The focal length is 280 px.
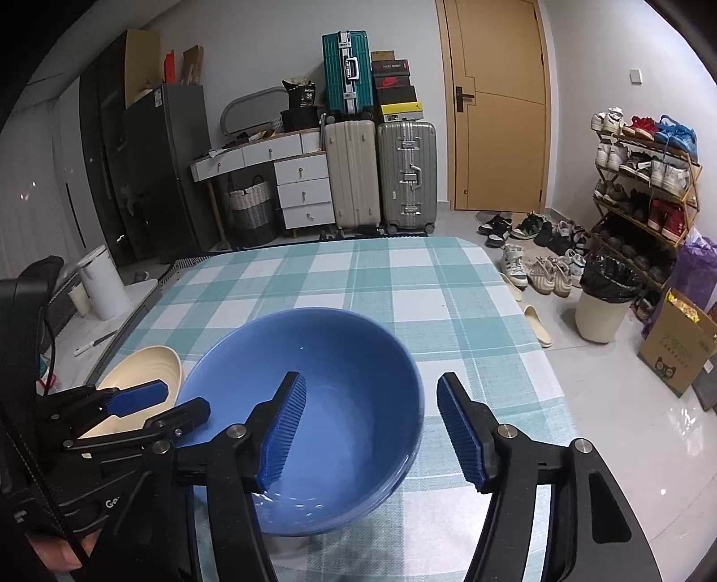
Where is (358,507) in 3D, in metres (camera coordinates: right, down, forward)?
(-0.006, 0.092, 0.104)

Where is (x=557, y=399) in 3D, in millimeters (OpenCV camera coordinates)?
(202, 96, 239)

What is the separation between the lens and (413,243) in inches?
22.41

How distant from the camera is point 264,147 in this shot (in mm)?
1409

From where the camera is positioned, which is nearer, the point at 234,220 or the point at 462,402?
the point at 462,402

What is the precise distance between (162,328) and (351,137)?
57.45 inches

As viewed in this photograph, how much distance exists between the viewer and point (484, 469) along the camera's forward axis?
0.065 meters

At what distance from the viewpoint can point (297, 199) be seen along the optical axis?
163.8 centimetres

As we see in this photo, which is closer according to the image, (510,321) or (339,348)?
(339,348)

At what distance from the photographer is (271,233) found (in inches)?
72.34

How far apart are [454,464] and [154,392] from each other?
256 mm

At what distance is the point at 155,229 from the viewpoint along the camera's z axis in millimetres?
1669

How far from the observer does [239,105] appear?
1499 mm

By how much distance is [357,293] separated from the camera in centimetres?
43.0

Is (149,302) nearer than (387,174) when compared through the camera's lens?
Yes

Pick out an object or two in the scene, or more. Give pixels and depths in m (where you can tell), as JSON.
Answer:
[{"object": "plate", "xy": [142, 367], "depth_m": 0.285}, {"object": "cardboard box", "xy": [675, 348]}, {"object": "bin", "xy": [602, 305], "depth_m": 0.742}, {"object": "tablecloth", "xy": [402, 287], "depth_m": 0.436}]

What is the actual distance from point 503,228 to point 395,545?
1.746 m

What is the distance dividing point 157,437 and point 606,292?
1.123m
